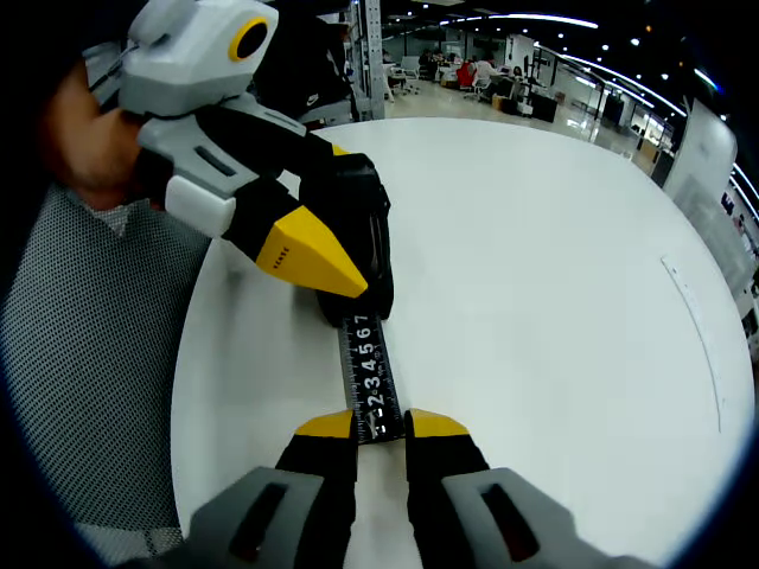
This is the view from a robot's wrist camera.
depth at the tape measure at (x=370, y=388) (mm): 115
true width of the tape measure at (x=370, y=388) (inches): 0.9
